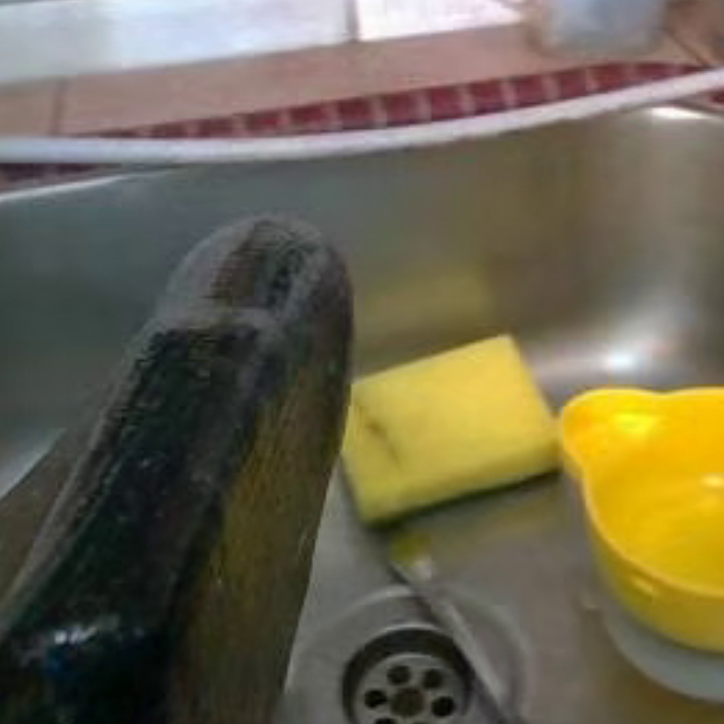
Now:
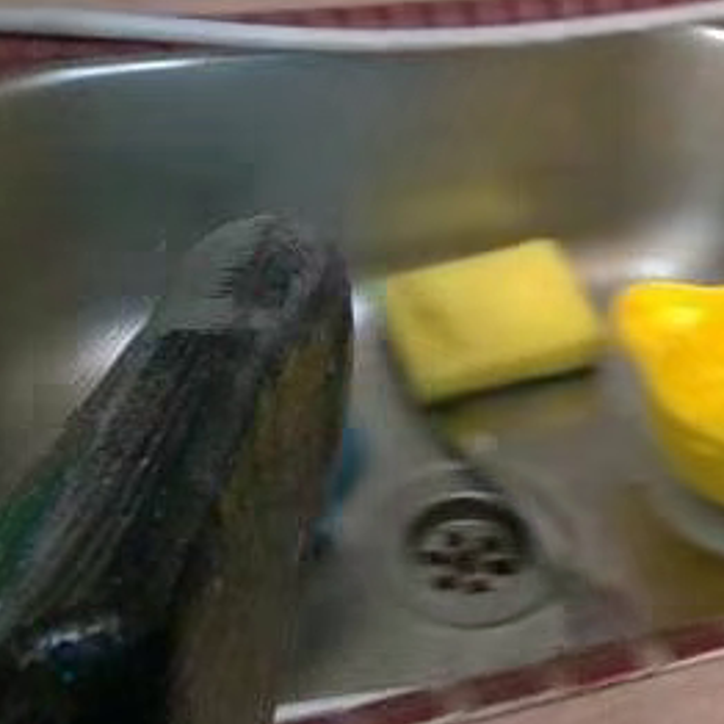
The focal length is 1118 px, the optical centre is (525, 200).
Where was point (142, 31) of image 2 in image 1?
[58, 154]
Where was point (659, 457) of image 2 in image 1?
[608, 584]
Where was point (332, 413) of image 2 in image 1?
on the gripper
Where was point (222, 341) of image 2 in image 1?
on the gripper
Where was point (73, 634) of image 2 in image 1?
on the gripper
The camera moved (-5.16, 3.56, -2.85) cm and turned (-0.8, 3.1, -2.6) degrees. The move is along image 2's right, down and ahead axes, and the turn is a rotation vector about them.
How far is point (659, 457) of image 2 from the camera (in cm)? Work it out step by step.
Same point in image 1: (608, 584)
Lens distortion: small
With the camera's turn undone = (608, 584) rotated by (0.8, -3.1, 2.6) degrees = (530, 568)
Parallax in x = 530 - 659 = -129 px
Pixels from centre = 530 - 525 = 5 px
Depth = (focal length × move right - pixels from centre × move ahead) / parallax = (1118 × (-5.16) - 5 × (-2.85)) / (-129) = (-5768.88 - (-14.25)) / (-129) = -5754.63 / (-129) = 44.6 cm
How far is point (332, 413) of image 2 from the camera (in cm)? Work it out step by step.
Same point in image 1: it moves with the camera, so can't triangulate
Depth by eye ≈ 9.6 cm
